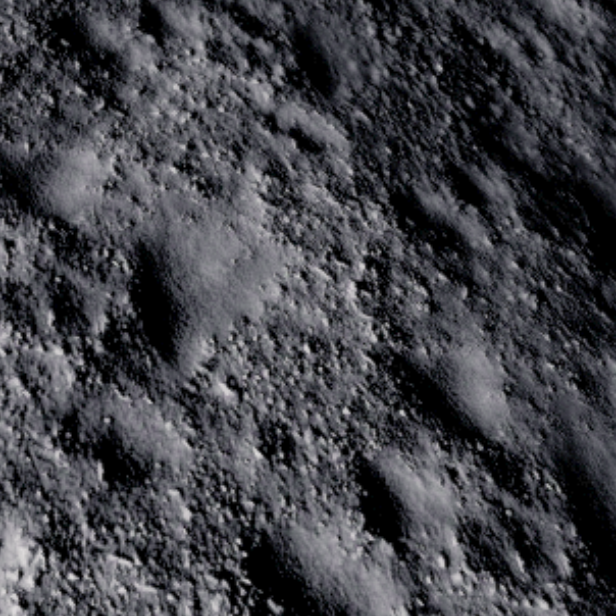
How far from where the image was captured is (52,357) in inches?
189

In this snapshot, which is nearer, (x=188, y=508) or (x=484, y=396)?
(x=188, y=508)

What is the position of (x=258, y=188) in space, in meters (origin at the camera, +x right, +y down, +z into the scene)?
(-0.53, -1.20, 6.54)

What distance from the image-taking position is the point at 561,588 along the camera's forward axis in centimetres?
524

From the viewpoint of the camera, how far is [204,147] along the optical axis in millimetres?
6619

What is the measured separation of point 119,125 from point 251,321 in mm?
2521

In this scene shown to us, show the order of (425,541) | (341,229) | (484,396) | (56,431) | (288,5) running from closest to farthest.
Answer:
(56,431), (425,541), (484,396), (341,229), (288,5)

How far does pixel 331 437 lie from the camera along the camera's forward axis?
5.28m

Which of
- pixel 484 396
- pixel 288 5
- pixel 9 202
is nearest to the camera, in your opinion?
pixel 9 202

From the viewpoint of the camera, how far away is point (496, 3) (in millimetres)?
10822

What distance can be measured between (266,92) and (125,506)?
4.95 metres

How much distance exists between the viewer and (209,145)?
6.65m

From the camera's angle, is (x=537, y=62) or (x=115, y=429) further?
(x=537, y=62)

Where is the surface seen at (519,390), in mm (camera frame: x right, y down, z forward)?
(1898, 763, 6248)

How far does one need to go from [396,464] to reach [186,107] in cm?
423

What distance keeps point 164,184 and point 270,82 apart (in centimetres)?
219

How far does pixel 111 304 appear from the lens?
525 cm

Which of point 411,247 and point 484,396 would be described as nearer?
point 484,396

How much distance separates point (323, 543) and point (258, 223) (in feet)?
9.89

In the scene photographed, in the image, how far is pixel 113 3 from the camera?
7.35 meters

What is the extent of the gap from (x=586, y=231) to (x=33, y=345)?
6518mm

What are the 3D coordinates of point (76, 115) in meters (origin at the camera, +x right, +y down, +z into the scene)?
(-2.32, -1.91, 6.27)

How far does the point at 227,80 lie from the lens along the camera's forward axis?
24.0 feet
